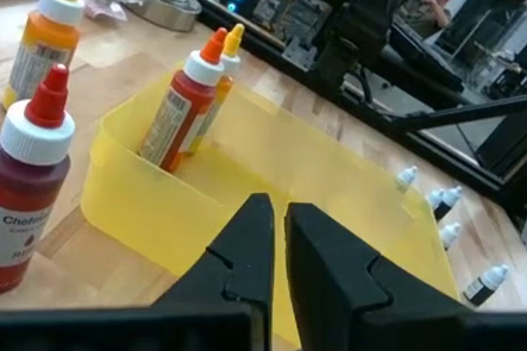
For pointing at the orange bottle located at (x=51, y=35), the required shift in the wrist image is up.
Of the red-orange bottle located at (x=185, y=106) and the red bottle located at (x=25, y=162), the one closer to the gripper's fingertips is the red bottle.
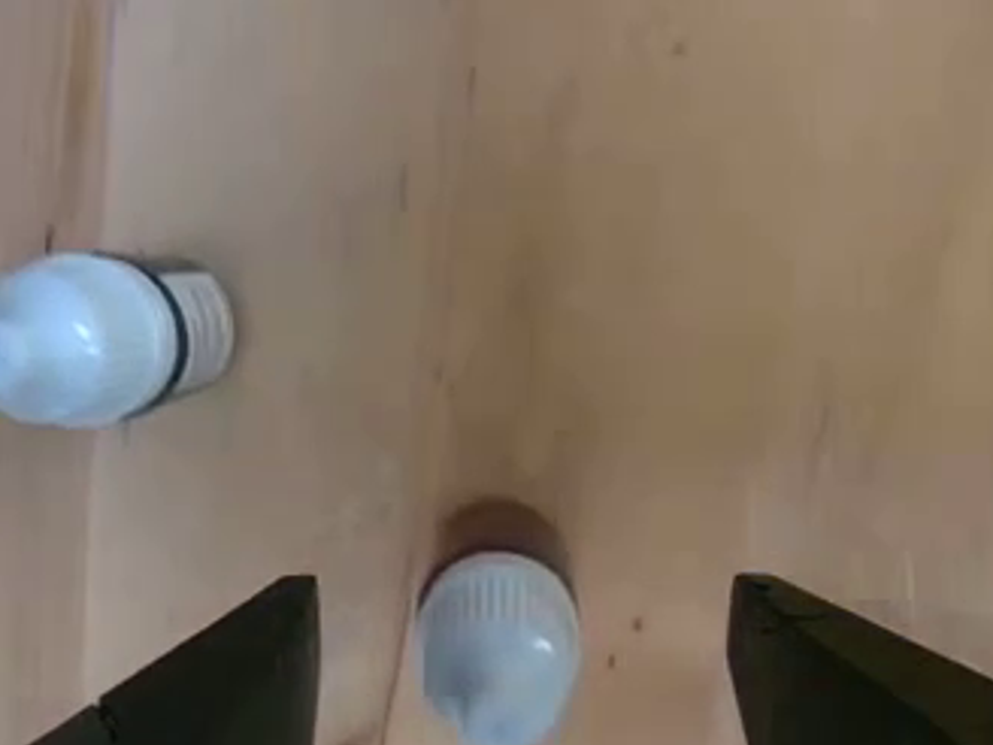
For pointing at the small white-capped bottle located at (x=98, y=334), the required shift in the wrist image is up.
